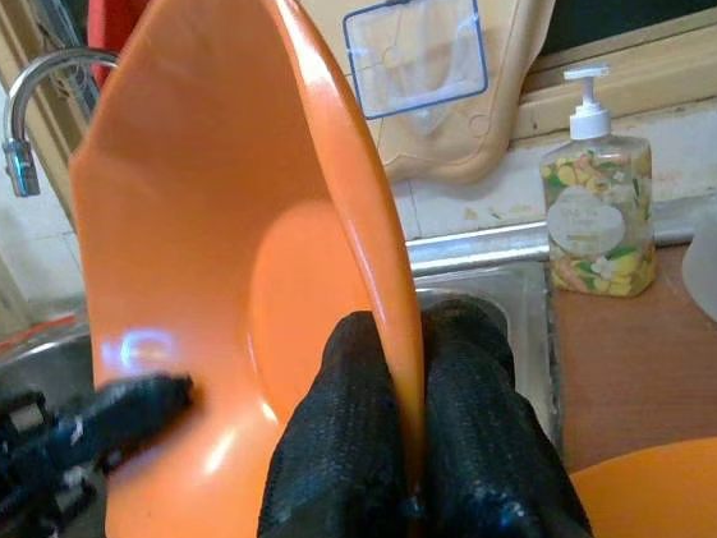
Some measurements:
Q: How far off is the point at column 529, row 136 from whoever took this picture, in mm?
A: 523 mm or so.
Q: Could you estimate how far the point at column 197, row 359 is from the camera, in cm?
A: It's 22.6 cm away.
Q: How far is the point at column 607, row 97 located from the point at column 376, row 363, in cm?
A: I'd say 51.0 cm.
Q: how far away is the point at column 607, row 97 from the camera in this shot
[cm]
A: I'd say 48.9 cm.
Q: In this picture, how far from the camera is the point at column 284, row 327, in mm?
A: 200 mm, roughly.
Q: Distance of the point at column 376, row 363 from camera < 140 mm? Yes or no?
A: yes
